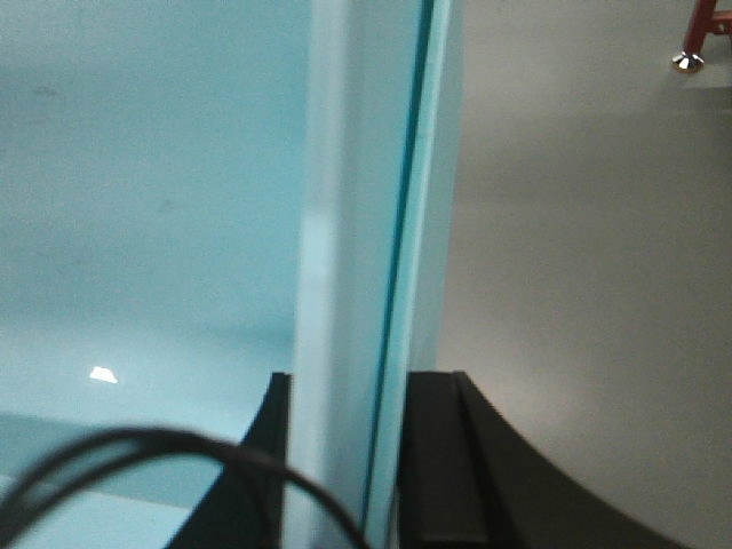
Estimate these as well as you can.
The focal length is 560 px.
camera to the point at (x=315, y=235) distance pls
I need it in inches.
That's 3.0in.
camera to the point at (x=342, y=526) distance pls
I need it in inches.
That's 3.4in.
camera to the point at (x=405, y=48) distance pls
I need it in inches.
That's 4.2in.
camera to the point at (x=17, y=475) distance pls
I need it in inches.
That's 9.1in.
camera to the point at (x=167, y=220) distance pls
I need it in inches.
That's 7.1in.
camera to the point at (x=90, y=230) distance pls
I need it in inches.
That's 7.6in.
